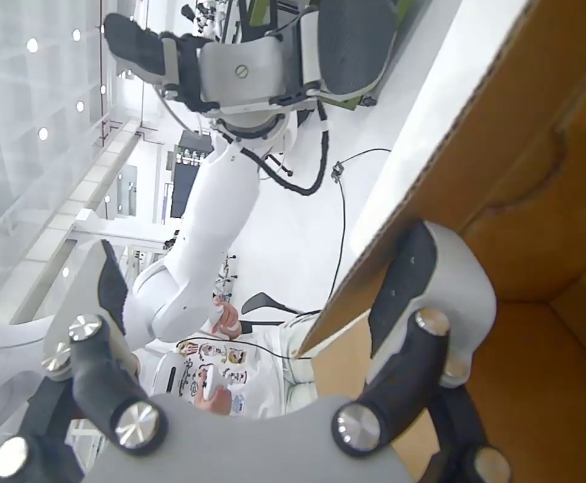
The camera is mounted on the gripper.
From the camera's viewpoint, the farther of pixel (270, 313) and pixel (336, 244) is pixel (336, 244).
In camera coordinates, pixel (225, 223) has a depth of 0.35 m.
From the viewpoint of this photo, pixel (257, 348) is 0.90 m away.
